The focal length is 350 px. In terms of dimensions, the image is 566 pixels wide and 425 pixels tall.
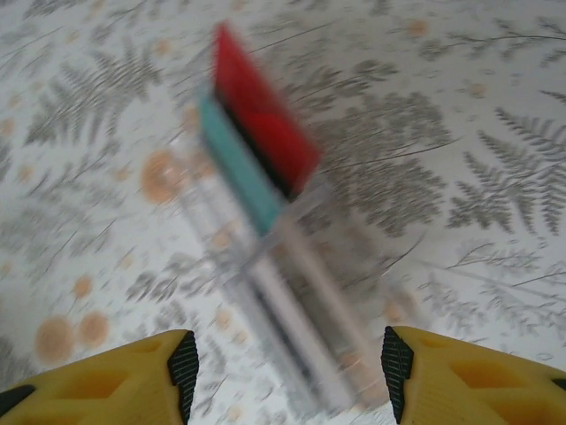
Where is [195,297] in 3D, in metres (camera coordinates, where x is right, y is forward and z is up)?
(-0.071, 0.272, -0.067)

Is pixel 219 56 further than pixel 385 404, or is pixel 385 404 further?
pixel 385 404

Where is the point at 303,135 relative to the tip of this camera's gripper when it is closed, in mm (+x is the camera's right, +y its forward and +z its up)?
(7, 62, 70)

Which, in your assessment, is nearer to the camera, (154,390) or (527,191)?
(154,390)

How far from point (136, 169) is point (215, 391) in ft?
0.636

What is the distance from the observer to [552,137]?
0.226 meters

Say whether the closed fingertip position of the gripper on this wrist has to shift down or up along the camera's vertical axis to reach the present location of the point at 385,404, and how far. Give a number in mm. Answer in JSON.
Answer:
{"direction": "down", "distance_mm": 92}

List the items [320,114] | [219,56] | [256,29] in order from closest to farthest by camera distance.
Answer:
[219,56] < [320,114] < [256,29]

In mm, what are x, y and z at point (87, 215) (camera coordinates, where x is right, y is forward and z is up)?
(-177, 307, -3)

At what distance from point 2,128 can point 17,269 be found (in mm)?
147

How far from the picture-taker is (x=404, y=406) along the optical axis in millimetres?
80

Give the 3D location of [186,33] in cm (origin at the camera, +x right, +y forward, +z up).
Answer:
(-9.0, 30.8, 16.1)

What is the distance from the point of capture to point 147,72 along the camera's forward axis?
0.313m

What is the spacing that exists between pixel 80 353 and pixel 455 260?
30.6cm

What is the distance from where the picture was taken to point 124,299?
0.941 feet

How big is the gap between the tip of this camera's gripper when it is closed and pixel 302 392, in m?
0.175

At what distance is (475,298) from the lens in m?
0.224

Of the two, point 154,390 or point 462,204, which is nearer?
point 154,390

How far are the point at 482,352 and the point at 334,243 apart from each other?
0.587 ft

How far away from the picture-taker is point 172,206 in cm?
28.8

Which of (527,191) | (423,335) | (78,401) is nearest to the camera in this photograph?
(78,401)

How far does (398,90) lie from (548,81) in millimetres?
97

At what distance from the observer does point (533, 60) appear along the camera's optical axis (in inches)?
9.25

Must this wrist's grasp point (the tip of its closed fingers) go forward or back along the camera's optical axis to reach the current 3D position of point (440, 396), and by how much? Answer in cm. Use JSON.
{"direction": "back", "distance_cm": 3.2}

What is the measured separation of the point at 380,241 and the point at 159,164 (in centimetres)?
19.3

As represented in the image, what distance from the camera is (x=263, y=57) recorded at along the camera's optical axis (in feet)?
0.939

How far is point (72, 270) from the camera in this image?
0.996ft
